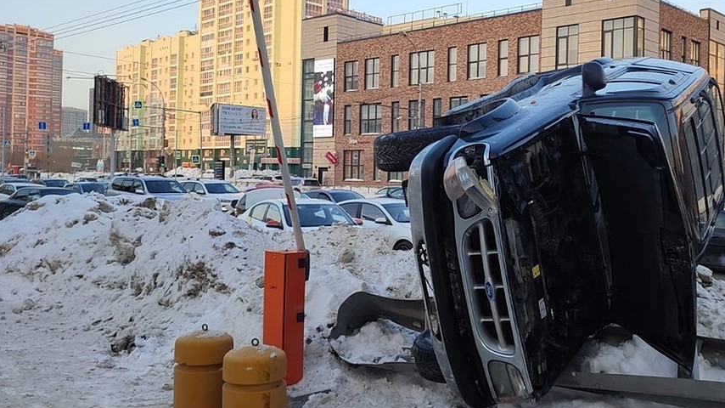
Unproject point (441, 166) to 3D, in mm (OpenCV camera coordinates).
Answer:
(475, -228, 4280)

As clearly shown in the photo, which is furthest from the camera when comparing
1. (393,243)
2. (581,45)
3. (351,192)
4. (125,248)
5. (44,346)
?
(581,45)

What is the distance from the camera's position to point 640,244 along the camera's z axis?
15.8 ft

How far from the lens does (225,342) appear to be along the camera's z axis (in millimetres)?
5644

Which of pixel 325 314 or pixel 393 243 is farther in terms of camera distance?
pixel 393 243

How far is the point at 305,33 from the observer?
66.1m

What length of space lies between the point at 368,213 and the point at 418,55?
40730mm

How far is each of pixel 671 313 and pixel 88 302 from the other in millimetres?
7406

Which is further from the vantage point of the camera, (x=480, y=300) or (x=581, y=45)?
(x=581, y=45)

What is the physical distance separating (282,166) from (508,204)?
8.97ft

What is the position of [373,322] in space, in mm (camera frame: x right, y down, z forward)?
(103, 1083, 6606)

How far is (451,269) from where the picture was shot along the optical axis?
168 inches

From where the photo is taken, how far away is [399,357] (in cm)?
618

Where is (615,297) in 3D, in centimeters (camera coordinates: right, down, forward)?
(181, 66, 501)

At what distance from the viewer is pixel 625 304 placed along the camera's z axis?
4.99 m

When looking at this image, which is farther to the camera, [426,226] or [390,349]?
[390,349]

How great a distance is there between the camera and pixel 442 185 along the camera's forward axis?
13.9 feet

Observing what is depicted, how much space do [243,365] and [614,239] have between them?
2.72 m

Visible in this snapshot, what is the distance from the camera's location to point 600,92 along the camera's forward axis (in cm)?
503

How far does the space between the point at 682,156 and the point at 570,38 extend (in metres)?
44.8

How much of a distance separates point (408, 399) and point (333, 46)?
59.7 meters

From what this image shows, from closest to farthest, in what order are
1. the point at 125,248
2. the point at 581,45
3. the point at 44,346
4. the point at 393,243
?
the point at 44,346, the point at 125,248, the point at 393,243, the point at 581,45

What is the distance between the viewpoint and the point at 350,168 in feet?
203
